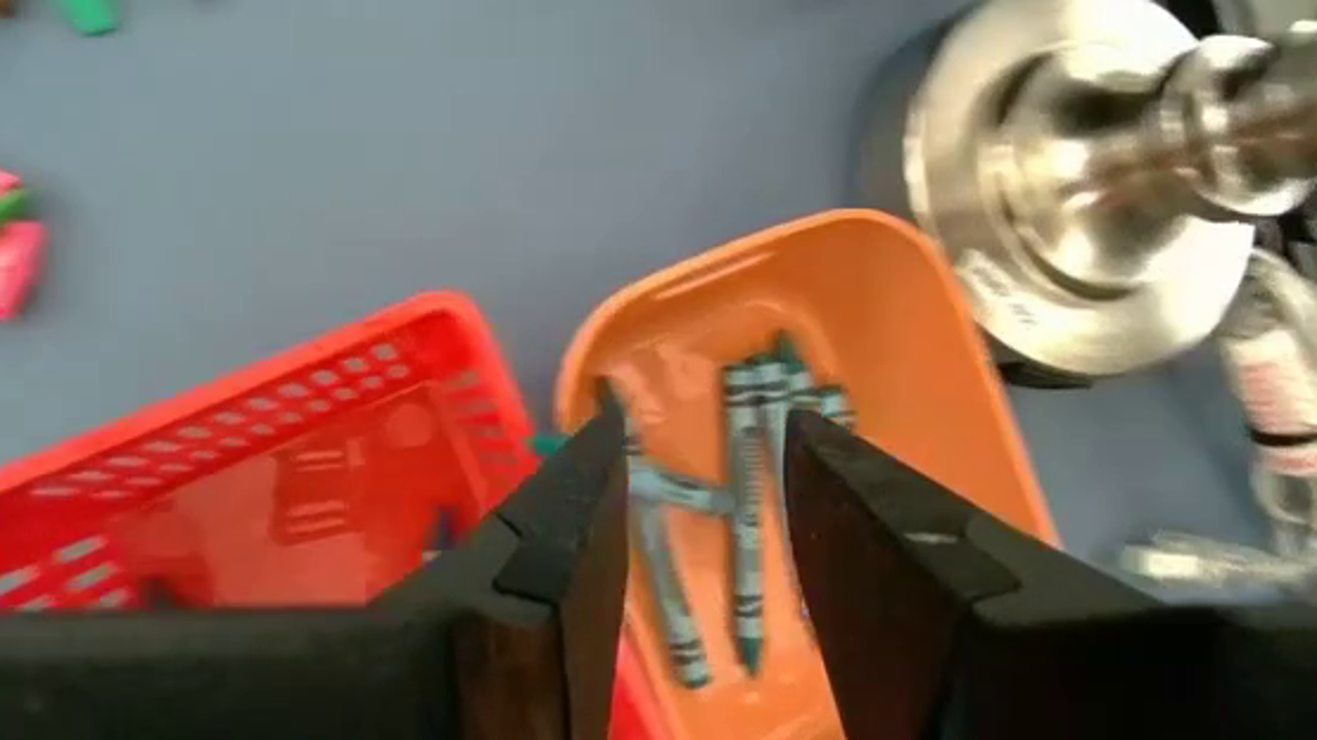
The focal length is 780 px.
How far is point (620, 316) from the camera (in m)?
0.179
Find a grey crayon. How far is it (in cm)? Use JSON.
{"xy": [682, 632], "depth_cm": 21.8}
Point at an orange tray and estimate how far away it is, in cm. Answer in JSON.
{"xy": [838, 276], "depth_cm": 21.4}
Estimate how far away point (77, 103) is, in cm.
19.7
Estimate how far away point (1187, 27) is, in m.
0.287
